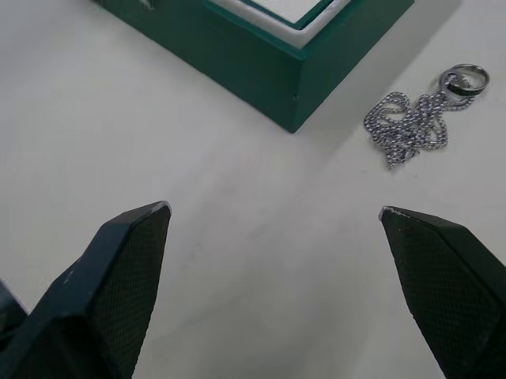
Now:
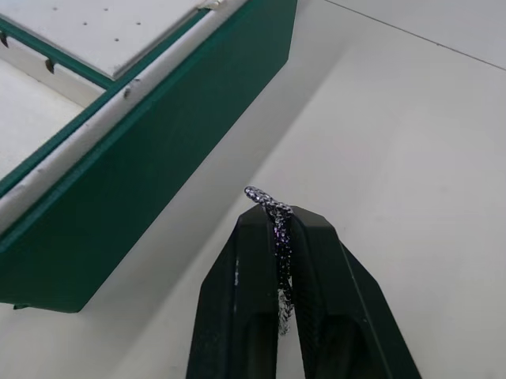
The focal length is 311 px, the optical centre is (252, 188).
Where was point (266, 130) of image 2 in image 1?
[421, 23]
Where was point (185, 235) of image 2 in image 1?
[362, 89]
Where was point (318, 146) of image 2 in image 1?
[465, 36]
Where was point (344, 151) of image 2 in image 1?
[489, 41]
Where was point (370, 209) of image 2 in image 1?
out of view
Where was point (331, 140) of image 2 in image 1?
[478, 32]
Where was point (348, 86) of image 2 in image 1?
out of view
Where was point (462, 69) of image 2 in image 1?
out of view
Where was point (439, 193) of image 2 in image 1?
out of view
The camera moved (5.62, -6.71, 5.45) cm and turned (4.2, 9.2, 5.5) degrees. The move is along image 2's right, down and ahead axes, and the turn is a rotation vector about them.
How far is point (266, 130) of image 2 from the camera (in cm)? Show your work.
Same point in image 1: (421, 23)
Lens distortion: small
Corrected for the turn = (421, 23) rotated by (-4.2, -9.2, -5.5) degrees = (343, 49)
Parallax in y = 49 − 130 = -81 px
Pixels from centre = 49 − 188 = -139 px
Depth = (focal length × move down − pixels from centre × move ahead) / parallax = (311 × (-6.71) − (-139) × 5.45) / (-81) = (-2086.81 − (-757.55)) / (-81) = -1329.26 / (-81) = 16.4 cm
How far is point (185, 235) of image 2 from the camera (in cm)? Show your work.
Same point in image 1: (362, 89)
Lens distortion: small
Corrected for the turn = (362, 89) rotated by (-4.2, -9.2, -5.5) degrees = (299, 110)
Parallax in y = 110 − 235 = -125 px
Pixels from centre = 110 − 188 = -78 px
Depth = (focal length × move down − pixels from centre × move ahead) / parallax = (311 × (-6.71) − (-78) × 5.45) / (-125) = (-2086.81 − (-425.1)) / (-125) = -1661.71 / (-125) = 13.3 cm
